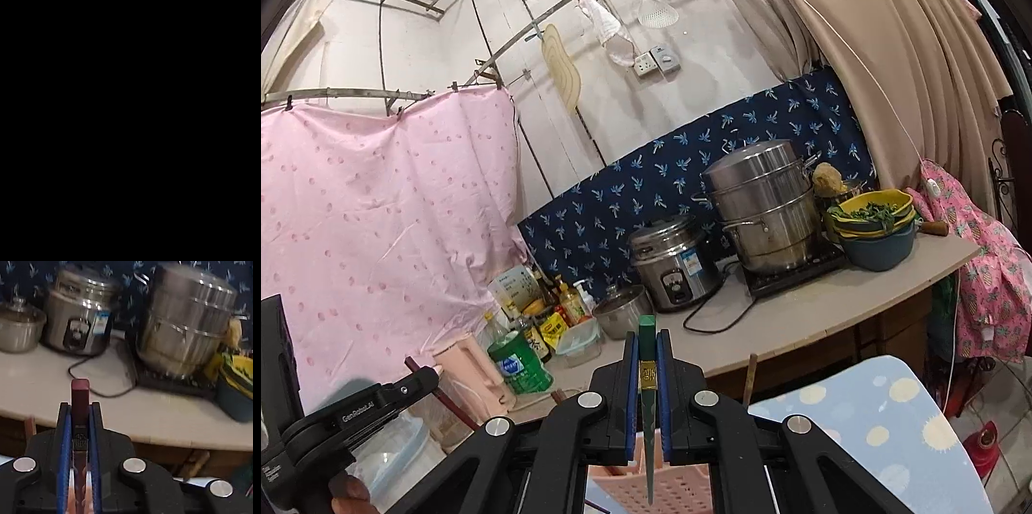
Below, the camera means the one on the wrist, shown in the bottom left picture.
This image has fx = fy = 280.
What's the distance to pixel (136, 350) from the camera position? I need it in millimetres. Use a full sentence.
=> In camera coordinates, pixel (136, 350) has a depth of 921 mm.
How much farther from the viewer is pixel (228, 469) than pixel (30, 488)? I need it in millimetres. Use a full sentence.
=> The offset in depth of pixel (228, 469) relative to pixel (30, 488) is 913 mm.
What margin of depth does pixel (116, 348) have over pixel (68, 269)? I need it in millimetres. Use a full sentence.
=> The depth of pixel (116, 348) exceeds that of pixel (68, 269) by 275 mm.
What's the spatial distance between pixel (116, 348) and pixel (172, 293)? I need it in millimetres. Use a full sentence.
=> The straight-line distance between pixel (116, 348) and pixel (172, 293) is 374 mm.
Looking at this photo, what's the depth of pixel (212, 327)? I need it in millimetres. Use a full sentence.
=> Relative to the camera, pixel (212, 327) sits at a depth of 785 mm.
